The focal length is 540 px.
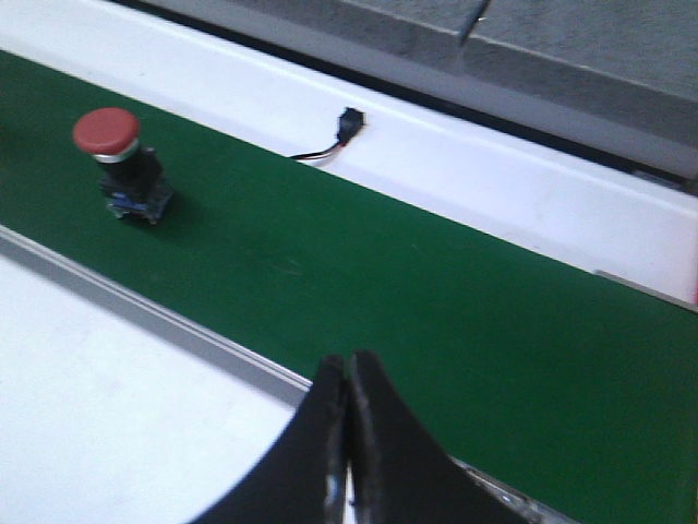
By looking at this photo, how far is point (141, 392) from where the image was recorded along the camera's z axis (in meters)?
0.38

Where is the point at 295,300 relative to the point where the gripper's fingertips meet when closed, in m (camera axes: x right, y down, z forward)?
(-0.035, 0.000, 0.221)

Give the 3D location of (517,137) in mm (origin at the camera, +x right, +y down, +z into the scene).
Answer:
(165, -108, 518)

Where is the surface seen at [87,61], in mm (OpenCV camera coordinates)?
(-279, -203, 588)

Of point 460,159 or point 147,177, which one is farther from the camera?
point 460,159

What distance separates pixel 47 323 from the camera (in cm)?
40.9

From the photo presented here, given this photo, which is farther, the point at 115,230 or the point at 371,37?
the point at 371,37

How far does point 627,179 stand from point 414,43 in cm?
22.6

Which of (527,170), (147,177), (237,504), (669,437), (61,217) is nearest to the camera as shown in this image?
(237,504)

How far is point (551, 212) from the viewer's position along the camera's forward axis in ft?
1.52

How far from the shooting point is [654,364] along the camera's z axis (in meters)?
0.31

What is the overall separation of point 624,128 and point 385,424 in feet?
1.52

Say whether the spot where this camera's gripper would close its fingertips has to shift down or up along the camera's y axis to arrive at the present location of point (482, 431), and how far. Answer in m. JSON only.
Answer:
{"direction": "down", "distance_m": 0.067}

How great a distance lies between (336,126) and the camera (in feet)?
1.73

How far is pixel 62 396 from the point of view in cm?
37.6

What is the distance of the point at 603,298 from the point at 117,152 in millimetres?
310

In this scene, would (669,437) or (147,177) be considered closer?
(669,437)

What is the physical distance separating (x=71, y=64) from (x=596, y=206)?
0.55 m

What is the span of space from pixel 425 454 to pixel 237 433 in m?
0.31

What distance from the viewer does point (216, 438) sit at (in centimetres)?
36.0

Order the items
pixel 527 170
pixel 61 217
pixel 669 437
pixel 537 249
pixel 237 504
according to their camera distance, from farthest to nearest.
pixel 527 170 → pixel 537 249 → pixel 61 217 → pixel 669 437 → pixel 237 504

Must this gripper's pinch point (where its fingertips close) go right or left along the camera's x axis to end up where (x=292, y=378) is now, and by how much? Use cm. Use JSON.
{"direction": "left", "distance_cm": 3.4}

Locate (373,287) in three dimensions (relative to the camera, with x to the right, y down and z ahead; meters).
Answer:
(0.018, 0.024, 0.343)

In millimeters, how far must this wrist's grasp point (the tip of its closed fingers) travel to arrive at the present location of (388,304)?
221

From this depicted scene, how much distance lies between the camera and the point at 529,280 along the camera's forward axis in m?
0.34

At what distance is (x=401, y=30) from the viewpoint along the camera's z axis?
478 millimetres

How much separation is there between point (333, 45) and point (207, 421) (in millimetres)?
376
